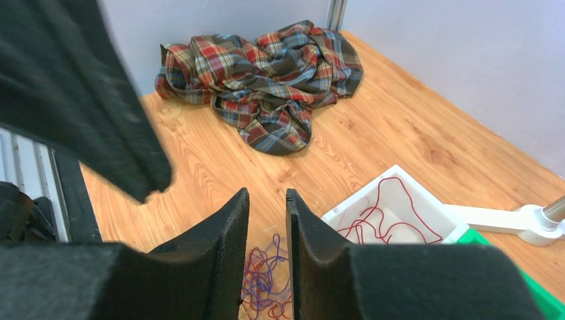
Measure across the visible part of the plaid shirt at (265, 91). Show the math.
Actual size ~ 36.6 cm
Edge pixels: (190, 102), (361, 78)
Apparent size = sqrt((361 - 190)**2 + (102 - 78)**2) = 173 px
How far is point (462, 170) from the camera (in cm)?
51.0
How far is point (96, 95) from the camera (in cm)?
7.1
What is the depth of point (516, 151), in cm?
54.3
